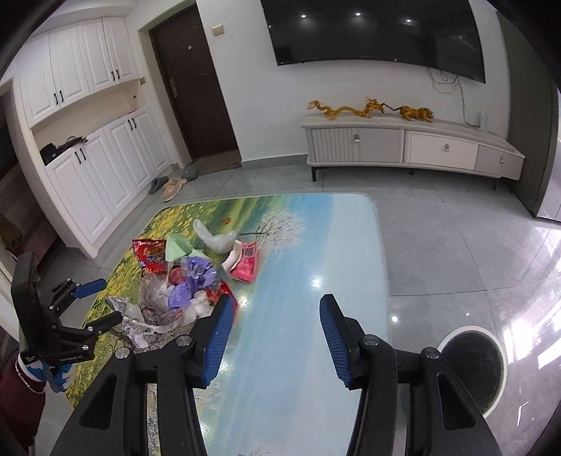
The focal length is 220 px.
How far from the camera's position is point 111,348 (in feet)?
0.88

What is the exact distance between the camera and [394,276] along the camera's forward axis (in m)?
0.78

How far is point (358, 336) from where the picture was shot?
80 mm

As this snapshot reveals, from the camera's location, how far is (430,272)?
740 mm

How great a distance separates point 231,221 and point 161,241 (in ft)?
0.51

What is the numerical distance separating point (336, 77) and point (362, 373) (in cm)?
158.5

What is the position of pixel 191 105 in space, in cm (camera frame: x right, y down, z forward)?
(-98.8, -160.9, 198.7)

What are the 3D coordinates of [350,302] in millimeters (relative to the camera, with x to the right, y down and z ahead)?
(97, 76, 265)

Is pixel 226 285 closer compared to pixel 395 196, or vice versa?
pixel 226 285

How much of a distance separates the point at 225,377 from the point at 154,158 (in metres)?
2.56

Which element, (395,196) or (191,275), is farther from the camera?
(395,196)

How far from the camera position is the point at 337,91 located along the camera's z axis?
114.9cm

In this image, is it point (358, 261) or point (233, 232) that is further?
point (233, 232)

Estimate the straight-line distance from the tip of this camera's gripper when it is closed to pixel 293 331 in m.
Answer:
0.15

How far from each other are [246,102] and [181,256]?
1506 mm

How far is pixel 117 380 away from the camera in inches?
1.98

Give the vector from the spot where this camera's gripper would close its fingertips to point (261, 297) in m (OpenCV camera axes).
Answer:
(-0.023, 0.039, 0.171)

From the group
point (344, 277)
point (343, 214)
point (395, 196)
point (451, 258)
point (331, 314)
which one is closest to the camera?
point (331, 314)

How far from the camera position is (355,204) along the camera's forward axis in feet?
1.33

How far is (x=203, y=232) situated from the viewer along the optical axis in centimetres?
38.3

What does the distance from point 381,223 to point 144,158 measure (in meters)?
2.34

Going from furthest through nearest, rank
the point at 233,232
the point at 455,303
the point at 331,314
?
the point at 455,303, the point at 233,232, the point at 331,314

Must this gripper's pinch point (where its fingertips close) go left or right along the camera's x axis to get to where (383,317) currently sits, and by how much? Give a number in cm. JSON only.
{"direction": "right", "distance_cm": 13.2}

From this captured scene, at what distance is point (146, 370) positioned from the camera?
0.06 metres

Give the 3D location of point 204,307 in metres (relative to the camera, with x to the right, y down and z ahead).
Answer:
(-0.100, 0.087, 0.278)

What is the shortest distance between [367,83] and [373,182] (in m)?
0.71

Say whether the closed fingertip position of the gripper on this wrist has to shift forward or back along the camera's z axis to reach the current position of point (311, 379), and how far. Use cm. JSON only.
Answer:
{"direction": "forward", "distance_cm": 7.6}
